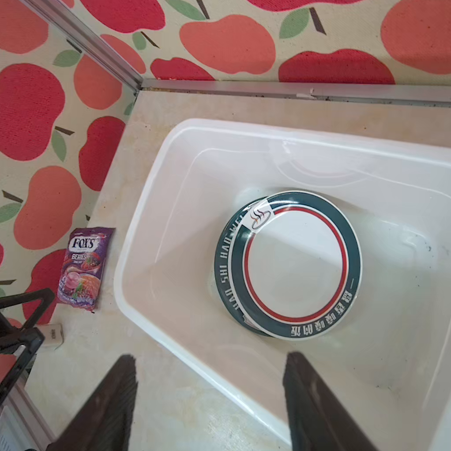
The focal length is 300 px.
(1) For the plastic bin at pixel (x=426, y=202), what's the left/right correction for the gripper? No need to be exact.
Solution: right: 21 cm
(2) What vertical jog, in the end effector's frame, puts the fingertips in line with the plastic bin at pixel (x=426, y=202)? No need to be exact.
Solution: down: 4 cm
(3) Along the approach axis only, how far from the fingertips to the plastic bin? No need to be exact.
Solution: approximately 19 cm
